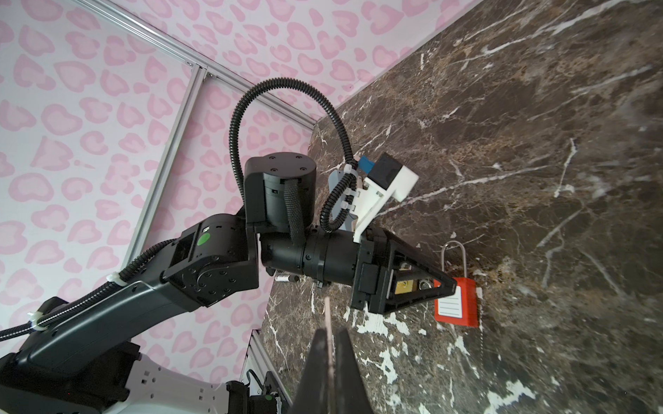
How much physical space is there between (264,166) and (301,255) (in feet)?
0.307

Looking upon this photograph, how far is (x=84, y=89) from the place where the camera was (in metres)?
0.609

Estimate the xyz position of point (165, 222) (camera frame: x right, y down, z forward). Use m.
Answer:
(-0.492, 0.042, 0.692)

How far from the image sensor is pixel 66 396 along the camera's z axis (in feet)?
0.811

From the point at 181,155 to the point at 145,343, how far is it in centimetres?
51.8

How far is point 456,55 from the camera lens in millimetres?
379

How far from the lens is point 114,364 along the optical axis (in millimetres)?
306

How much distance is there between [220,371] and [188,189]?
555 mm

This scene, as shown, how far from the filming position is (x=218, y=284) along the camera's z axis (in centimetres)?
22.7

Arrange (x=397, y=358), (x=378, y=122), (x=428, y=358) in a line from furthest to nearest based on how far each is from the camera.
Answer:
(x=378, y=122) → (x=397, y=358) → (x=428, y=358)

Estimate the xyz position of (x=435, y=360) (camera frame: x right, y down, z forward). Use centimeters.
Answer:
(12.0, 16.8, 27.4)

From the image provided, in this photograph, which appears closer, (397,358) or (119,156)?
(397,358)

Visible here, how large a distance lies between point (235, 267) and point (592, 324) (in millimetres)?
297

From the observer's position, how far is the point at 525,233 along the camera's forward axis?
0.236 metres

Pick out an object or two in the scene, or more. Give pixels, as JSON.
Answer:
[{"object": "key", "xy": [327, 313]}]

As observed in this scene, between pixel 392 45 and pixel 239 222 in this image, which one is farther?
pixel 392 45

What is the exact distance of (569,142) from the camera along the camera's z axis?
22.7 cm

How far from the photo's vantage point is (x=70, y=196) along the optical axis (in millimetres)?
592
